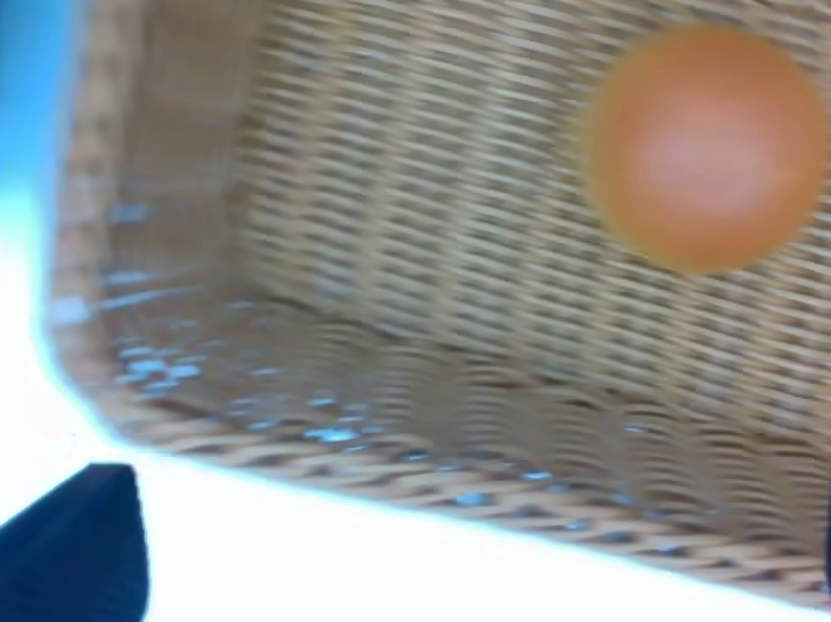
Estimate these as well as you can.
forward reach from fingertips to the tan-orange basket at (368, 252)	15 cm
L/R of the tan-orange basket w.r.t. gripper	left
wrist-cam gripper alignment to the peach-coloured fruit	6 cm right, then 2 cm up
